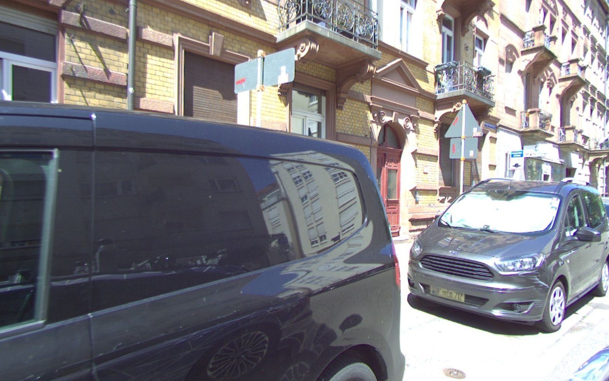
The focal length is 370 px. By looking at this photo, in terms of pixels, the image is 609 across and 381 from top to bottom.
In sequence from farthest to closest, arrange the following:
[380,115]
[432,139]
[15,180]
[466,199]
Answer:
[432,139], [380,115], [466,199], [15,180]

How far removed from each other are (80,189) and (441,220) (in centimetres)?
498

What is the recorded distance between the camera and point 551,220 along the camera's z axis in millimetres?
4312

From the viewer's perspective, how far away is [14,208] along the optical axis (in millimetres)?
975

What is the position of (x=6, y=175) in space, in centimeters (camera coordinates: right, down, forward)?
(-81, -4, 97)

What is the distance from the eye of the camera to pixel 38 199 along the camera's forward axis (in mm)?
1040

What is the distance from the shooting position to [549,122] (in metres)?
18.0

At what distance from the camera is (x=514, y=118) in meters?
16.8

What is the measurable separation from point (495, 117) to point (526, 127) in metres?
2.94

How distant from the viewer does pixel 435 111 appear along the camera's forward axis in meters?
11.8

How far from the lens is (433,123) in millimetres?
11960

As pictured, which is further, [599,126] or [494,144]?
[599,126]

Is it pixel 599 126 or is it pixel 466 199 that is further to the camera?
pixel 599 126

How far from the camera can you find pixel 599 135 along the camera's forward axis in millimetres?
29049

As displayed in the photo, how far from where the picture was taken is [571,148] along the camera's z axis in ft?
74.0

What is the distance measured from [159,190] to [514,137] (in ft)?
59.9

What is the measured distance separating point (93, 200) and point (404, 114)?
34.8 feet

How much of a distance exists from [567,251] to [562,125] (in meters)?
21.3

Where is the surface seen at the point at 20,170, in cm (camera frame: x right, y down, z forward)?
(-80, -5, 101)

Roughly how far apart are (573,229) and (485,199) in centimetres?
98

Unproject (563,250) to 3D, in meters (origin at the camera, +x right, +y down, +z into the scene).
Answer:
(2.82, 0.63, 4.24)

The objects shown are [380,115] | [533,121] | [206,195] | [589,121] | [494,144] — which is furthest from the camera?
[589,121]
